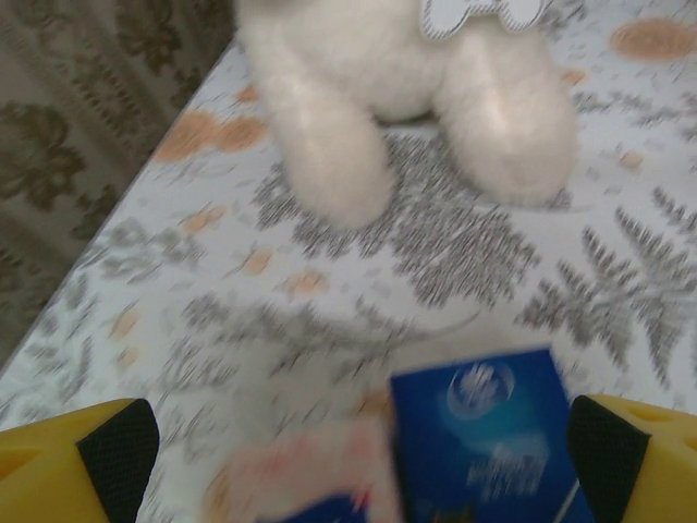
Query: Estimate the distance that separates the blurred blue packet @ (479, 441) and the spot at (424, 202). Answer in cm. A rough figure will do. Spell it out.
Result: twelve centimetres
Query: Check whether the spot at (29, 65) lies at a greater depth than the spot at (571, 324). Reply YES or NO.
Result: YES
Query: Which one is more in the foreground, the spot at (196, 112) or the blurred blue packet @ (479, 441)?
Result: the blurred blue packet @ (479, 441)
